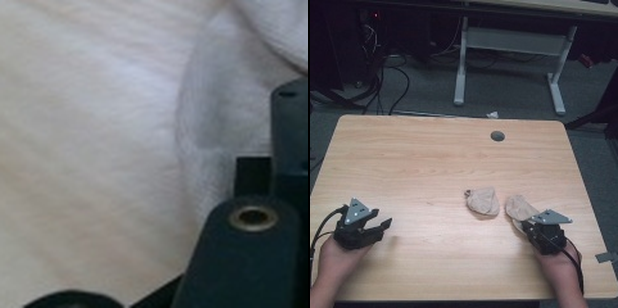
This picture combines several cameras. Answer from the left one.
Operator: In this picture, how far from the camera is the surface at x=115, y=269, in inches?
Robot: The depth is 4.3 inches.
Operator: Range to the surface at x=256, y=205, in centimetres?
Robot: The camera is 7.3 centimetres from the surface at x=256, y=205.
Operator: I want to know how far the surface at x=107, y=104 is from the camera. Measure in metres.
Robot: I'd say 0.123 metres.
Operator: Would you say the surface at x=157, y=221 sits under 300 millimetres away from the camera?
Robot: yes
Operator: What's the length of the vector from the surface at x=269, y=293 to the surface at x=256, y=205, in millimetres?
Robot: Estimated: 16 millimetres.
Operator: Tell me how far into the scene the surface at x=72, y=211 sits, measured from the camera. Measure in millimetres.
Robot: I'd say 115 millimetres.
